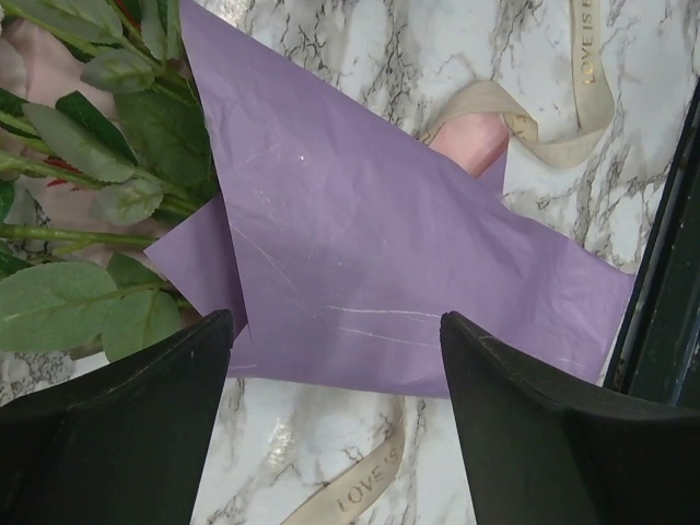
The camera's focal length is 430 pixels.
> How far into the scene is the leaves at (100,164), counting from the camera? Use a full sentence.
The distance from the camera to the leaves at (100,164) comes out to 6.3 inches.
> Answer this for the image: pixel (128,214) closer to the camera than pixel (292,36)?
Yes
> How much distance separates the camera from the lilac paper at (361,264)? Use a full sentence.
Measured from the camera, the lilac paper at (361,264) is 7.4 inches away.
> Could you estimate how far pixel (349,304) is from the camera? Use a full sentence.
The scene depth at pixel (349,304) is 7.5 inches.
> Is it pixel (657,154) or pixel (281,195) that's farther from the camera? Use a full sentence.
Between pixel (281,195) and pixel (657,154), the one that lies farther from the camera is pixel (657,154).
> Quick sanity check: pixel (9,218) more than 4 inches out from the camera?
Yes
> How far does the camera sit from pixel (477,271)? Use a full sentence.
Pixel (477,271) lies at roughly 8.9 inches from the camera.
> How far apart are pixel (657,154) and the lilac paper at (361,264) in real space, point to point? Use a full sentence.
The direct distance between pixel (657,154) and the lilac paper at (361,264) works out to 12.6 inches.
